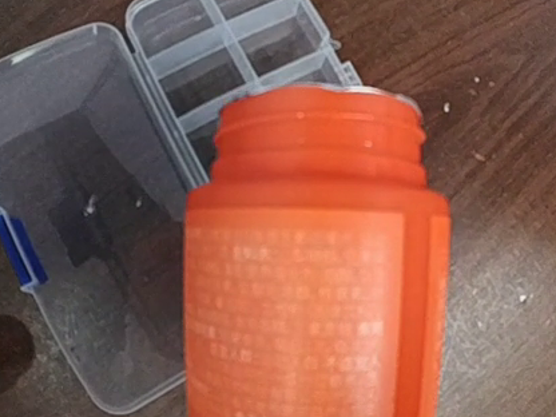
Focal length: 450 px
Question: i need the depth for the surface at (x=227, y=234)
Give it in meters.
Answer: Estimated at 0.070 meters.

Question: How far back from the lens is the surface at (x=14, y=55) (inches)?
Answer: Its depth is about 6.4 inches.

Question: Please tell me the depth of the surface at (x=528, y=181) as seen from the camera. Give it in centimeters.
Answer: That's 18.1 centimeters.

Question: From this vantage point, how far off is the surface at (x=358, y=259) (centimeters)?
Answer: The depth is 6.4 centimeters.

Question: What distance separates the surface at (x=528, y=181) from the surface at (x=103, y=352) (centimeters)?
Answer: 19.4 centimeters or so.

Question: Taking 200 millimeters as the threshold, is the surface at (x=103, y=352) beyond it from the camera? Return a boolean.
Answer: false

